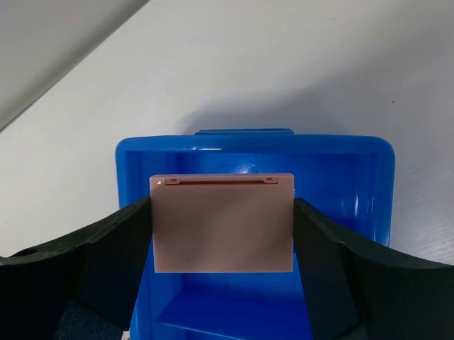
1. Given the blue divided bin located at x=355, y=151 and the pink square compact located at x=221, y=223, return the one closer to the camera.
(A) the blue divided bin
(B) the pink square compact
(B) the pink square compact
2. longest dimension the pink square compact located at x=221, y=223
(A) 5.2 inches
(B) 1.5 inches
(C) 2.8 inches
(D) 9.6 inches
(C) 2.8 inches
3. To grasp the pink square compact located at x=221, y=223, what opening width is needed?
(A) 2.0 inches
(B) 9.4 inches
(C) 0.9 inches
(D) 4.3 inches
(A) 2.0 inches
